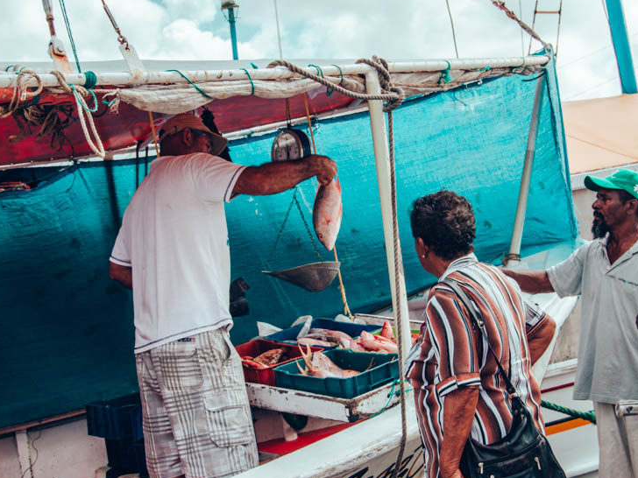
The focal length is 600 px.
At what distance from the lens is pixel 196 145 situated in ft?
10.3

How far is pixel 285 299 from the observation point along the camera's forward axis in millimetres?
4744

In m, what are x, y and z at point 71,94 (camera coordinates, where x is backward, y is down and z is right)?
(-2.22, -0.53, -0.90)

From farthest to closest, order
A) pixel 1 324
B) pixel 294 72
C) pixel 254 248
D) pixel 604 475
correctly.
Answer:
pixel 254 248, pixel 1 324, pixel 604 475, pixel 294 72

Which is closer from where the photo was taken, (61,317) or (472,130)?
(61,317)

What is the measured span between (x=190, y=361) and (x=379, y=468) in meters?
1.01

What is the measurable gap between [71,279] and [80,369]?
1.98 ft

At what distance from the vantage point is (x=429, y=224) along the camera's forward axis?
2.11 meters

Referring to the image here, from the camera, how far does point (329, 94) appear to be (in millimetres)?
2783

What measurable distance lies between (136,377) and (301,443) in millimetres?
1503

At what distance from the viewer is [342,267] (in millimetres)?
4916

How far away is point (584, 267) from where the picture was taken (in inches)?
128

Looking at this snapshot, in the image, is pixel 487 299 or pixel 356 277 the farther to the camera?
pixel 356 277

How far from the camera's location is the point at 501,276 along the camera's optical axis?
2.13 metres

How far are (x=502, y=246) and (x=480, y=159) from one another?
756 mm

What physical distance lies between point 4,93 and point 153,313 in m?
1.14

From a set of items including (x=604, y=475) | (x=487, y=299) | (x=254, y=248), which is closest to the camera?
(x=487, y=299)

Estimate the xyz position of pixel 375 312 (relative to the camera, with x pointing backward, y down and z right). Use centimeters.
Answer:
(-503, 61, 48)

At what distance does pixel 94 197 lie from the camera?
433cm

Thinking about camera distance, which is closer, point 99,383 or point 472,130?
point 99,383

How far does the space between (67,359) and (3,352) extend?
1.25 feet

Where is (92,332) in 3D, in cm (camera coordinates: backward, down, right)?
(-417, 64, -154)

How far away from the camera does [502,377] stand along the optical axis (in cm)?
197
